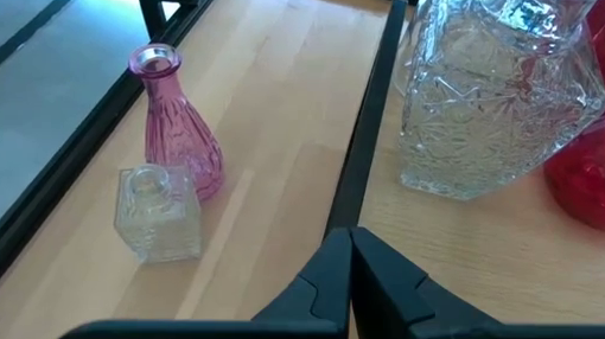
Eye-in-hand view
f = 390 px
Measured from the fingertips, the pink bottle vase is twenty-three centimetres away.
